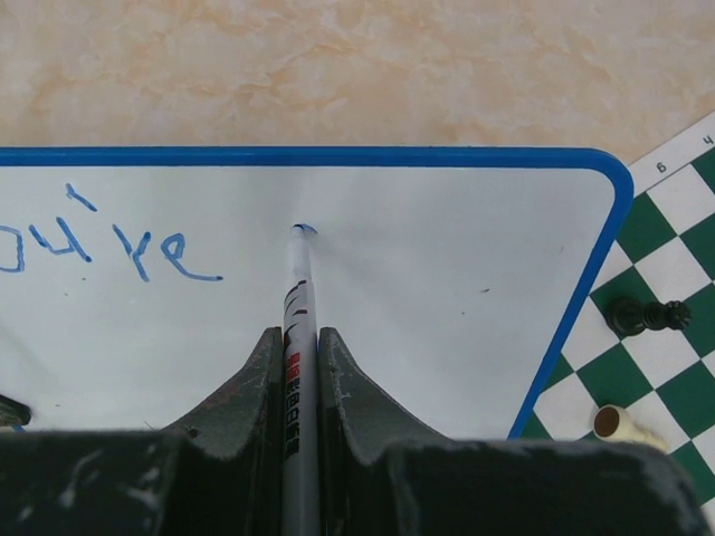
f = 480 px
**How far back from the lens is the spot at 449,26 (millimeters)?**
361 mm.

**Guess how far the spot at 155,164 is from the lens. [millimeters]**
158 mm.

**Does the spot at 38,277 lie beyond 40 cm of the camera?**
No.

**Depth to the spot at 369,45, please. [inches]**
14.0 in.

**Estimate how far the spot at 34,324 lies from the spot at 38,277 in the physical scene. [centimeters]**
3.4 cm.

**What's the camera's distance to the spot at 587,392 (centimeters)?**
33.0 cm.

